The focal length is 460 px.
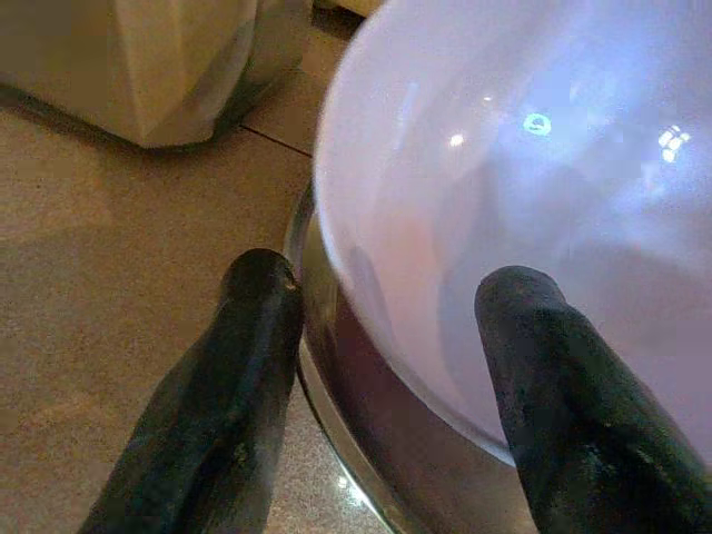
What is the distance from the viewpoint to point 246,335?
71mm

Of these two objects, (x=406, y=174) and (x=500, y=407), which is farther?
(x=406, y=174)

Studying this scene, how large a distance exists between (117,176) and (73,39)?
50 millimetres

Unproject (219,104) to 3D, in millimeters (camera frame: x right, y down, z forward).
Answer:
(-49, -56, 154)

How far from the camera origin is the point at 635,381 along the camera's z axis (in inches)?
2.59

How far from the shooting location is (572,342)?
71 mm

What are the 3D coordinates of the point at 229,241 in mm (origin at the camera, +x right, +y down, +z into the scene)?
(-47, -9, 158)

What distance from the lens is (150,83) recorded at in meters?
0.14

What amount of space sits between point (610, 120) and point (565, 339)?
0.11 meters

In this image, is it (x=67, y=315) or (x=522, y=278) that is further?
(x=67, y=315)

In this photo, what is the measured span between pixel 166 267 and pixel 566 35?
15.2 cm

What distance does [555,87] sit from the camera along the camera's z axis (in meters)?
0.15

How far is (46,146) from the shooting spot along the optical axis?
16.7 centimetres

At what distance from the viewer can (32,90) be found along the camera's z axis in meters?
0.15

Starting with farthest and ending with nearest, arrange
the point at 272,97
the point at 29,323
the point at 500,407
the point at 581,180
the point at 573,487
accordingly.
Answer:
the point at 272,97 > the point at 581,180 > the point at 29,323 > the point at 500,407 > the point at 573,487

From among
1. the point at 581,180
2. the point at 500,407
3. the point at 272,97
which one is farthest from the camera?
the point at 272,97

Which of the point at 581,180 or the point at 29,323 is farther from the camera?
the point at 581,180

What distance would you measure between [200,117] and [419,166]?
0.249 feet

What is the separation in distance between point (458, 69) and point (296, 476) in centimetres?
12.9

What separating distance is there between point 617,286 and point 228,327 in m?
0.13

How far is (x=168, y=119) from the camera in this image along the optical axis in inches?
5.76

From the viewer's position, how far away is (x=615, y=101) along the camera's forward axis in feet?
0.49

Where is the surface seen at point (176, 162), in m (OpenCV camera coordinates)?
(-0.072, -0.041, 0.174)
